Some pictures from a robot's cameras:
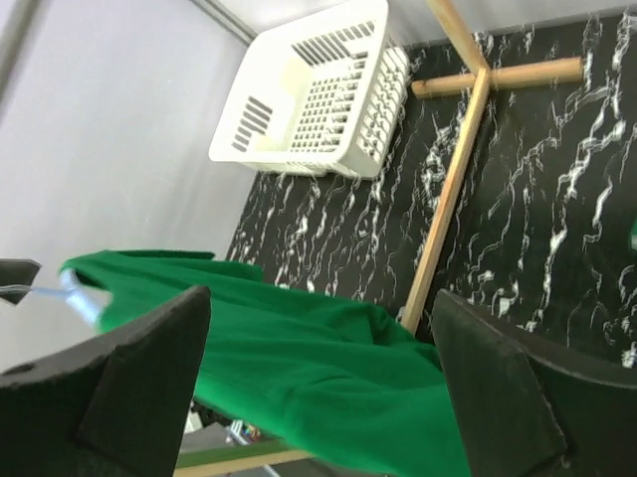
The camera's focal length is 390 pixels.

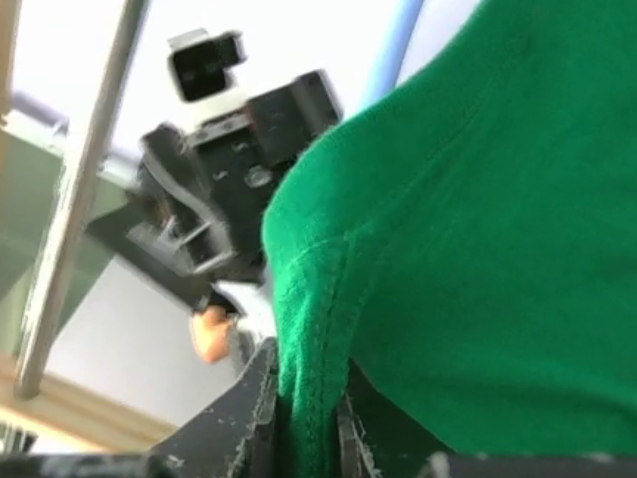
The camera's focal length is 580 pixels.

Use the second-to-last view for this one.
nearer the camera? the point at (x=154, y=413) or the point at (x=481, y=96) The point at (x=154, y=413)
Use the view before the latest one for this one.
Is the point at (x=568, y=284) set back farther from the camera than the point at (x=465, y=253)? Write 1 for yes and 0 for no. 0
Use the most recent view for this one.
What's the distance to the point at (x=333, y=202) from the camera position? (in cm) ~12.3 centimetres
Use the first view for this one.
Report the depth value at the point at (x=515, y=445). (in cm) ~8.3 centimetres
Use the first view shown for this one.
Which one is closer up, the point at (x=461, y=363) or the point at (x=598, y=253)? The point at (x=461, y=363)
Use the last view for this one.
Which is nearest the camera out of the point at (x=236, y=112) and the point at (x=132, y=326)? The point at (x=236, y=112)
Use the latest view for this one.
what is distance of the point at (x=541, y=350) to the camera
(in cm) ~17.7 centimetres
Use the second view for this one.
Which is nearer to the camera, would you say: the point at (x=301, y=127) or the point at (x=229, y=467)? The point at (x=229, y=467)
